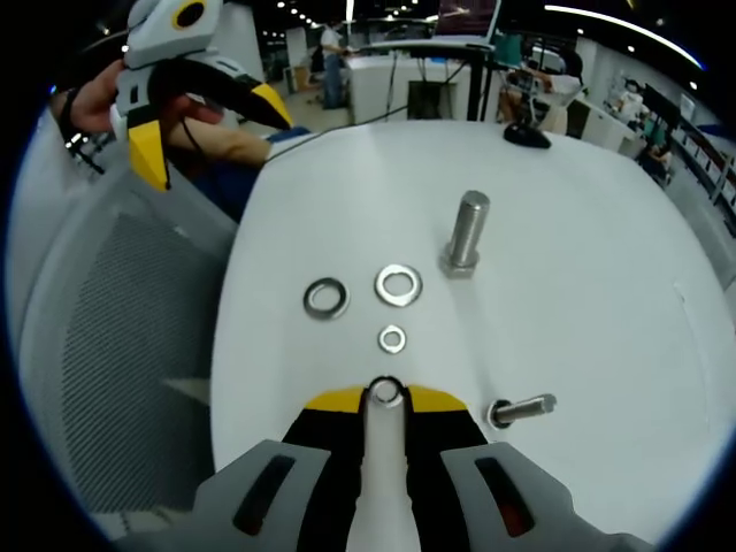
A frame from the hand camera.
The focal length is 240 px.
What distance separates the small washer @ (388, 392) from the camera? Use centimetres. 12.5
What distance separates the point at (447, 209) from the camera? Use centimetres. 23.0
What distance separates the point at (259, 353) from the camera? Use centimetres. 15.9
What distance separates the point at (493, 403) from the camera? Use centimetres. 12.0
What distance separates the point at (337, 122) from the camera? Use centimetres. 248.9
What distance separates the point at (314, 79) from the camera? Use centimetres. 325.5
